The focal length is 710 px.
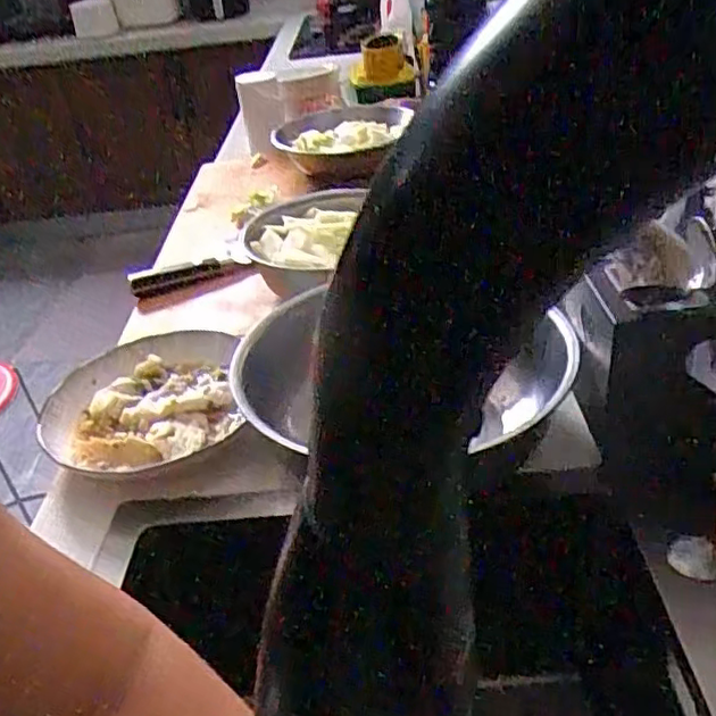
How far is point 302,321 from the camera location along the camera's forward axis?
1.962ft

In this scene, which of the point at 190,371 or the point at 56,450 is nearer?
the point at 56,450

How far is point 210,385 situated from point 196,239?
403 mm

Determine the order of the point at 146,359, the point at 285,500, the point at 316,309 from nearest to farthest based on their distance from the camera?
1. the point at 285,500
2. the point at 316,309
3. the point at 146,359

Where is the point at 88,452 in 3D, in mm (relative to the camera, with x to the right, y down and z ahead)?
(-211, 74, 550)

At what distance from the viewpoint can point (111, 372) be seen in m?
0.649

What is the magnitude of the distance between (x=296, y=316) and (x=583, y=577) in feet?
0.996

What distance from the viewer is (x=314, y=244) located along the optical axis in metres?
0.675

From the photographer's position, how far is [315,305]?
58.9cm

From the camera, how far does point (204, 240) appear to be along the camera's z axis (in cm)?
94.9

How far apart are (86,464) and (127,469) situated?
33mm

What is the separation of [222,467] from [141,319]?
309mm

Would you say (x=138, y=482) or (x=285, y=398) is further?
(x=285, y=398)

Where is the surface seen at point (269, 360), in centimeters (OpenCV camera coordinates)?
(-7.7, 0.2, 61.6)

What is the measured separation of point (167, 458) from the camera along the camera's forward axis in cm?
53.8

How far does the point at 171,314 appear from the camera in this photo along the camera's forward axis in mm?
781

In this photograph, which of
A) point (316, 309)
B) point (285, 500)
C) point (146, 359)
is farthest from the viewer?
point (146, 359)

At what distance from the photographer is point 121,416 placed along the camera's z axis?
0.595 meters

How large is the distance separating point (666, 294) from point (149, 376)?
1.447 ft

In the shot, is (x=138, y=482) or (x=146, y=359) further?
(x=146, y=359)

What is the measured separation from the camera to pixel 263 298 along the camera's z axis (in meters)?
0.731

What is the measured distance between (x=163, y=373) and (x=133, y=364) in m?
0.032

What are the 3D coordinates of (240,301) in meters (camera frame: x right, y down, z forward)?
(-0.124, -0.059, 0.746)
